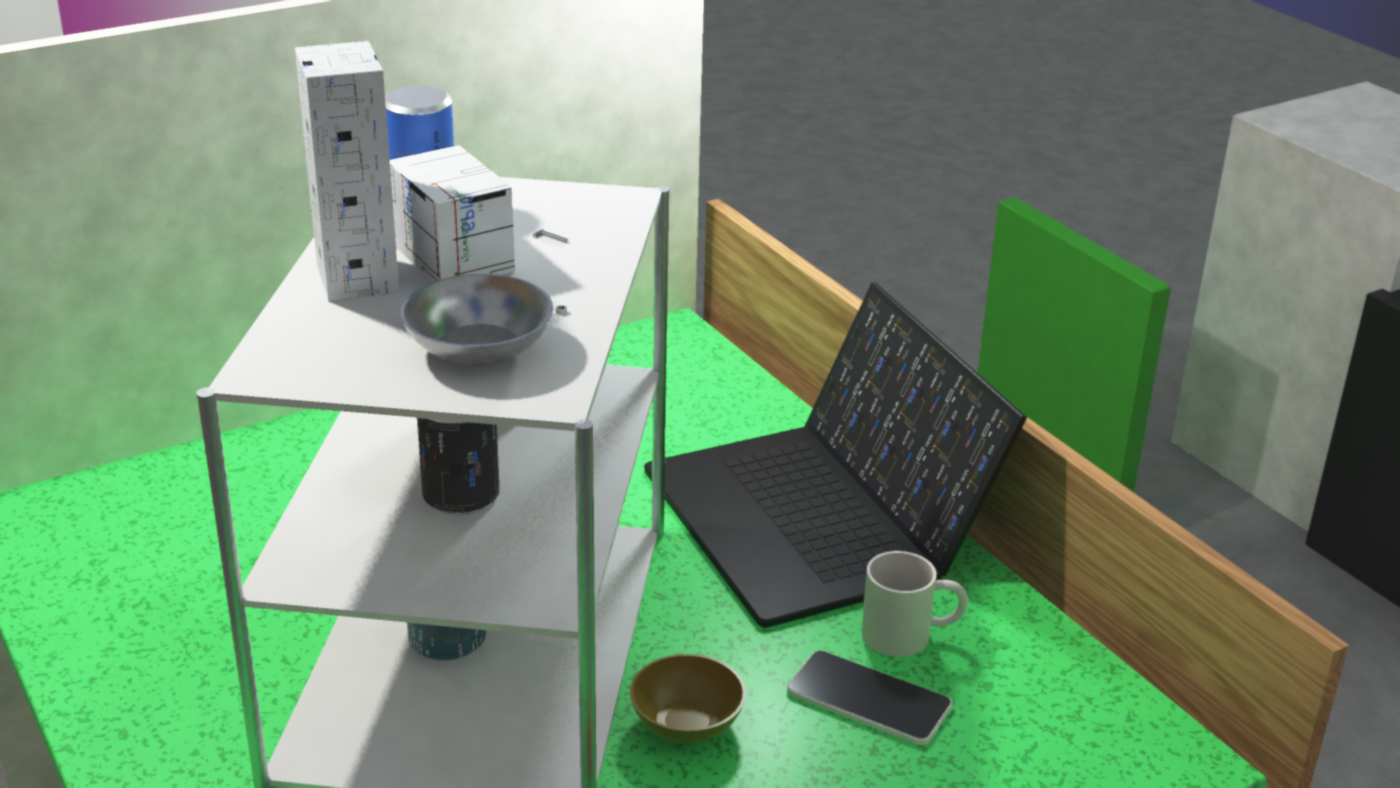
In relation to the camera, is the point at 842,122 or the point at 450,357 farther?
the point at 842,122

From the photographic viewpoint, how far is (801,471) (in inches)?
83.63

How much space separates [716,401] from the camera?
2.283 meters

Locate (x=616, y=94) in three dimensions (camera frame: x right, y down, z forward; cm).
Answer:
(-10.7, -38.5, 227.0)

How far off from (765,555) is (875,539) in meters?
0.131

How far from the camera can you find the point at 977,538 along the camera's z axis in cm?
209.4

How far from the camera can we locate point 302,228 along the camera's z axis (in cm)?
212.1

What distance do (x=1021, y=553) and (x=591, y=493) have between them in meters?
0.746

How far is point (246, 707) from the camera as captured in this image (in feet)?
5.280

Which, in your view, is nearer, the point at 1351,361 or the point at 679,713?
the point at 679,713

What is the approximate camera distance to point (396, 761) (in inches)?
66.50

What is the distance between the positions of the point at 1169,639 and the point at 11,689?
140.2 centimetres

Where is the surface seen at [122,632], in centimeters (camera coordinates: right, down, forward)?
(-60.8, 25.1, 185.7)

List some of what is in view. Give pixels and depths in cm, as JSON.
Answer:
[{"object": "box", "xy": [452, 214], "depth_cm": 157.2}, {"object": "bowl", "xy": [477, 317], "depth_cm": 154.6}]

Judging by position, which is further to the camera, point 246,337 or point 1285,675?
point 1285,675

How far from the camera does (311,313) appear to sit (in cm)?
156.2

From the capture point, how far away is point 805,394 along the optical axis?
7.724 ft

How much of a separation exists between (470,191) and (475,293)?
3.89 inches
